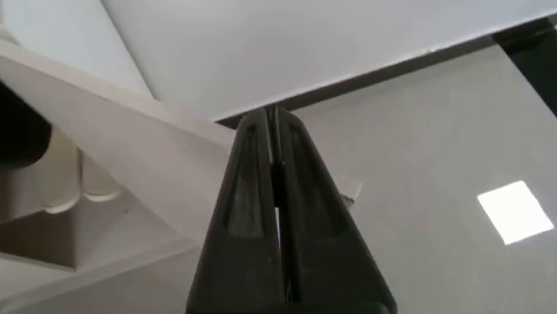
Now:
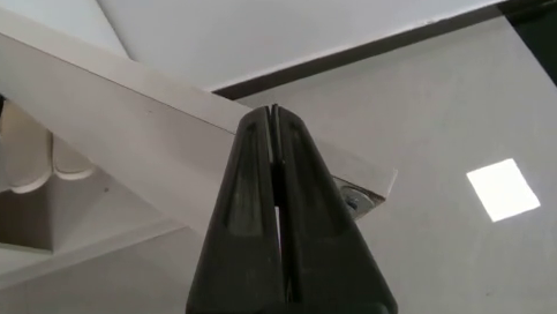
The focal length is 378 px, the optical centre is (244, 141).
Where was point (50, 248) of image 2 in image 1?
[73, 266]
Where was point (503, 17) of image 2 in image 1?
[498, 46]
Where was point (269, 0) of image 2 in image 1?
[276, 36]
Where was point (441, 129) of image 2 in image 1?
[441, 153]
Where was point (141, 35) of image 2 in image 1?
[160, 69]
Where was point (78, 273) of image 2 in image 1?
[98, 291]
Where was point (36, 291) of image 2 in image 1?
[58, 308]
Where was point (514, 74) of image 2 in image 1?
[511, 100]
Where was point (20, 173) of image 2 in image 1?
[53, 195]
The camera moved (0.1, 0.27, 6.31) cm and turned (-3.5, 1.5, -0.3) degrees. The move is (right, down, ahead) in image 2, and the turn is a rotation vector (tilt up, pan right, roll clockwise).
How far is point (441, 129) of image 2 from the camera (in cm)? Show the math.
Match in image 1: (441, 153)
Lens distortion: small
Corrected for the turn = (441, 153) rotated by (3.5, -1.5, 0.3) degrees = (429, 131)
Shift in x = 429 - 441 = -12 px
Pixels from centre = 429 - 244 = 185 px
Depth = (focal length * move right - pixels from centre * move ahead) / shift = (378 * 0.1 - 185 * 6.31) / (-12) = (37.8 - 1167.35) / (-12) = -1129.55 / (-12) = 94.1 cm
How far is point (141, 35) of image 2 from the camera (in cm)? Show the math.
Match in image 1: (160, 69)
Lens distortion: small
Corrected for the turn = (160, 69) rotated by (3.5, -1.5, 0.3) degrees = (149, 44)
Shift in y = 44 - 35 = 9 px, too small to triangulate
Depth by eye ~ 77.8 cm
